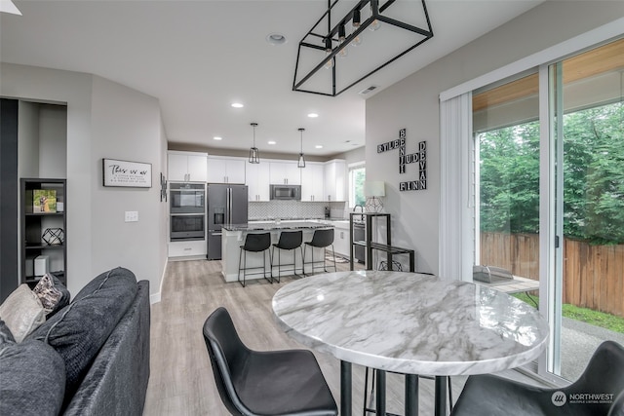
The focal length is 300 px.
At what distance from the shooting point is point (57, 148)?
340 cm

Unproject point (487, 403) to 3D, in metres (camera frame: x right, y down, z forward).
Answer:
(0.67, 0.75, 1.15)

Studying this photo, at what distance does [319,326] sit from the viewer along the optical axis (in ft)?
3.40

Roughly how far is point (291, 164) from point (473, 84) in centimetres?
563

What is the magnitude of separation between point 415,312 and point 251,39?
249 cm

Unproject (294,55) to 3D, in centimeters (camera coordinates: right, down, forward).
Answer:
(-16, -144, 283)

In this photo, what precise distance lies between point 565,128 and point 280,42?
2.27m

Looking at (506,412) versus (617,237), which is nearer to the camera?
(506,412)

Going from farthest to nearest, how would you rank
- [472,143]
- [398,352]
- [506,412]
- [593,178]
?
1. [472,143]
2. [593,178]
3. [506,412]
4. [398,352]

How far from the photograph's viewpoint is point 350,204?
7605mm

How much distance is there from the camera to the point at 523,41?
223 cm

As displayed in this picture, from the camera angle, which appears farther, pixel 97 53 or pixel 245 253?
pixel 245 253

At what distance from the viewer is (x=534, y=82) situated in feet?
7.43

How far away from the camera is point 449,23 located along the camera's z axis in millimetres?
2361

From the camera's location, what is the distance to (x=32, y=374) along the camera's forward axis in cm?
82

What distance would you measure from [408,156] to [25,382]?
3290mm

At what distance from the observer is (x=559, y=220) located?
2.08 metres

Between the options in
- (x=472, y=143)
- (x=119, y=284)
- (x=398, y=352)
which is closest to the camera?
(x=398, y=352)

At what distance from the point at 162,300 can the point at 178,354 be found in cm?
161

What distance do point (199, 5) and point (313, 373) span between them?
95.8 inches

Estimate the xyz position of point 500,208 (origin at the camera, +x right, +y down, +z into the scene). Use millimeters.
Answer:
(1603, 0, 2557)

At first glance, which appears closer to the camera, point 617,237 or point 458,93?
point 617,237

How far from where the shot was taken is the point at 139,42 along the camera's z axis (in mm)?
2605
